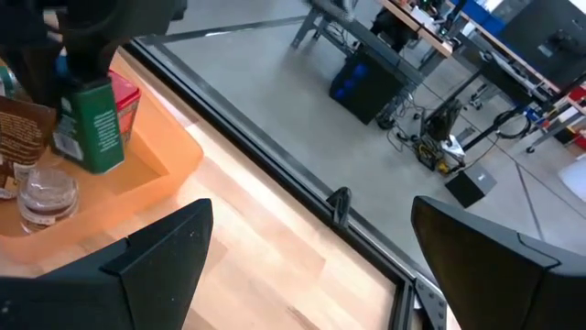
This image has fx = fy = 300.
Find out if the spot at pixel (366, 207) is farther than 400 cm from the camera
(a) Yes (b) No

b

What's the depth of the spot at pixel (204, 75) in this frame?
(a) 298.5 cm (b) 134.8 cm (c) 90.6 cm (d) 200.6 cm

d

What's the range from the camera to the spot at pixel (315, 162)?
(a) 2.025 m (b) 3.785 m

a

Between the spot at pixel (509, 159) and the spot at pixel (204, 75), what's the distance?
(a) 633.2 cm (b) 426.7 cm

b

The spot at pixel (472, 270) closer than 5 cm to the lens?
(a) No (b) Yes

a

